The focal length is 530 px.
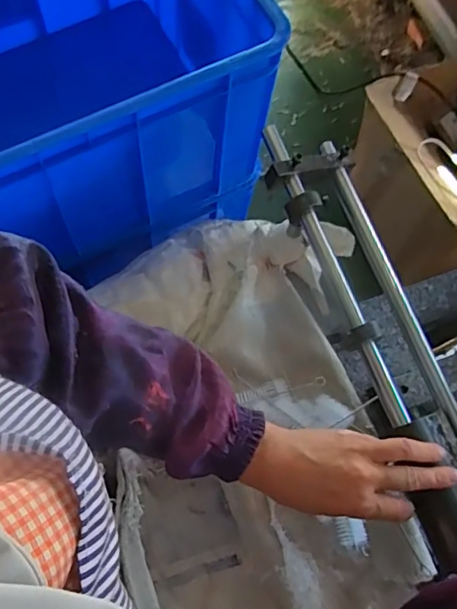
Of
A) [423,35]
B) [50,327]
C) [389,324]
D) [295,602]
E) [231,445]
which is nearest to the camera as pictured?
[50,327]

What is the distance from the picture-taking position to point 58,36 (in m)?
0.916

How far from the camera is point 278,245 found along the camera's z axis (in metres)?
0.594

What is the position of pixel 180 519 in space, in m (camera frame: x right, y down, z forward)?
(-0.056, 0.250, 0.580)

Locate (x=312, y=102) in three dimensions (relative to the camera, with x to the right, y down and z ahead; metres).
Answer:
(0.219, -0.535, 1.532)

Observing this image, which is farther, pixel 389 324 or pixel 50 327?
pixel 389 324

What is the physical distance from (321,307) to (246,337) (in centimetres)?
10.4

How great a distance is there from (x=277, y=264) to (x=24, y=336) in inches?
13.20

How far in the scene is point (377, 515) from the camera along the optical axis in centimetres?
38.8

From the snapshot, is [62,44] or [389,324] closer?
[389,324]

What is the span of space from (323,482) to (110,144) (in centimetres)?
42.2

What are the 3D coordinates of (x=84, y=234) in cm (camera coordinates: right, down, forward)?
(-19.6, -9.1, 70.9)

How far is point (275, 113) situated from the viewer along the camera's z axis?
1.533 metres

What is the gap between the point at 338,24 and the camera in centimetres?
165.8

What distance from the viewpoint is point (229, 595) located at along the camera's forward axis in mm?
541

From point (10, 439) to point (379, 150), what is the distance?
45.25 inches

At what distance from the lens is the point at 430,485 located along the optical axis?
407 mm

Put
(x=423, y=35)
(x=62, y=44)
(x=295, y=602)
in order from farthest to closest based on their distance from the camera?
(x=423, y=35)
(x=62, y=44)
(x=295, y=602)

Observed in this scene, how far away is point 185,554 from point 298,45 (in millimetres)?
1434

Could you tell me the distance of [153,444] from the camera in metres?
0.385

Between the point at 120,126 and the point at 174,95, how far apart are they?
6.5 cm

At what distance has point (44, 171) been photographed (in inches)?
22.70
